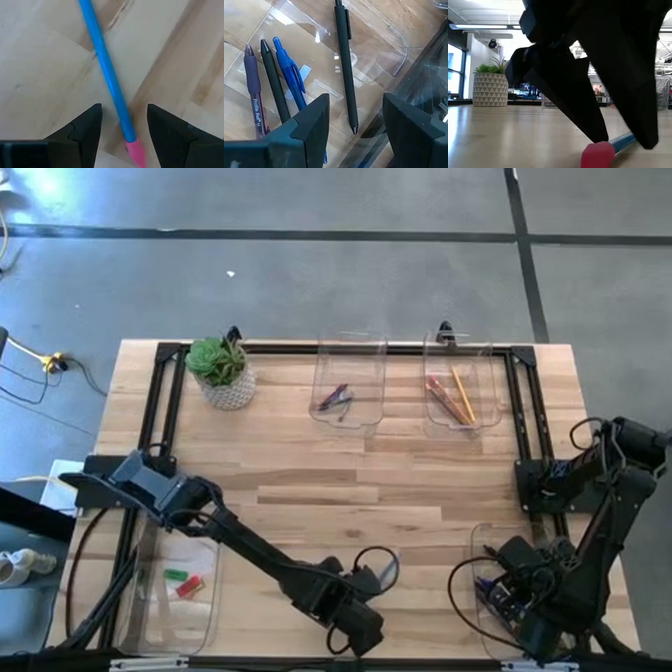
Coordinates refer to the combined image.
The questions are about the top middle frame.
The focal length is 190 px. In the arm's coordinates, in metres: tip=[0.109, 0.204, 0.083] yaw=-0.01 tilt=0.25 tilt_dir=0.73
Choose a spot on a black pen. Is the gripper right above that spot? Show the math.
Black pen: pixel (344, 63)
Spot straight below the gripper: (334, 69)
Gap right in the picture ≈ 0.010 m
Gap up in the picture ≈ 0.007 m
Picture right, in the arm's axes = (cos(yaw), sin(yaw)) = (cos(-0.01), sin(-0.01)) = (1.000, -0.010)
Picture up, in the arm's axes = (-sin(yaw), cos(yaw)) = (0.010, 1.000)
Move = gap right × picture right + gap up × picture up = 0.010 × (1.000, -0.010) + 0.007 × (0.010, 1.000) = (0.010, 0.007) m
New position = tip + move = (0.109, 0.204) + (0.010, 0.007) = (0.119, 0.211) m
Length of the move = √(0.010² + 0.007²) = 0.012 m
Lined up (within 0.02 m)? 0.012 < 0.02, so yes
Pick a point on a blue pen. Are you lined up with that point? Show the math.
Blue pen: pixel (287, 74)
Spot straight below the gripper: (334, 69)
Gap right in the picture ≈ -0.047 m
Gap up in the picture ≈ -0.001 m
Picture right, in the arm's axes = (cos(yaw), sin(yaw)) = (cos(-0.01), sin(-0.01)) = (1.000, -0.010)
Picture up, in the arm's axes = (-sin(yaw), cos(yaw)) = (0.010, 1.000)
Move = gap right × picture right + gap up × picture up = -0.047 × (1.000, -0.010) + (-0.001) × (0.010, 1.000) = (-0.047, -0.001) m
New position = tip + move = (0.109, 0.204) + (-0.047, -0.001) = (0.062, 0.203) m
Length of the move = √((-0.047)² + (-0.001)²) = 0.047 m
Lined up (within 0.02 m)? 0.047 ≥ 0.02, so no
